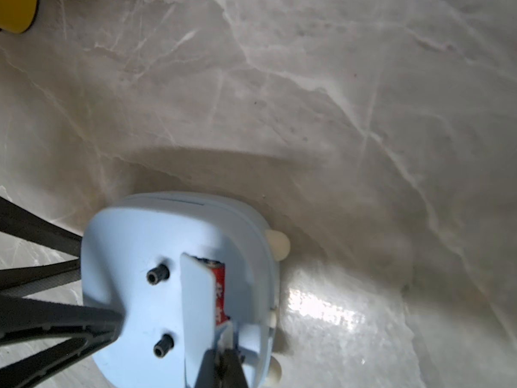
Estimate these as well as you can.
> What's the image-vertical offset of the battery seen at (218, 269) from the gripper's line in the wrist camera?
Should be 1.9cm up.
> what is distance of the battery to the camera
Approximately 10.7cm.
